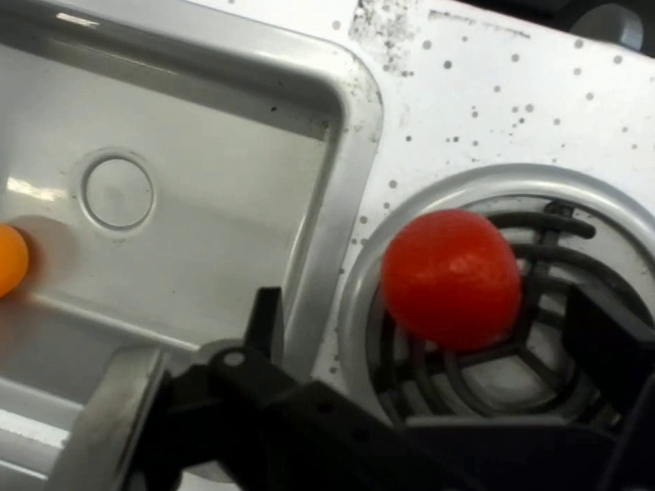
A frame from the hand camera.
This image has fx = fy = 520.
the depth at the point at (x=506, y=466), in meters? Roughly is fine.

0.08 m

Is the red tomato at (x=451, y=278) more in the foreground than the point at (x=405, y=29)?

yes

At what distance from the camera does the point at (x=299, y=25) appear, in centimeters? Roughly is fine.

20 cm

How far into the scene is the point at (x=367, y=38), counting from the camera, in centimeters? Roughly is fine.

20 cm

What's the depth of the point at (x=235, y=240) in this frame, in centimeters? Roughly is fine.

29 cm

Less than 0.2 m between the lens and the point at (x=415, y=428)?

yes

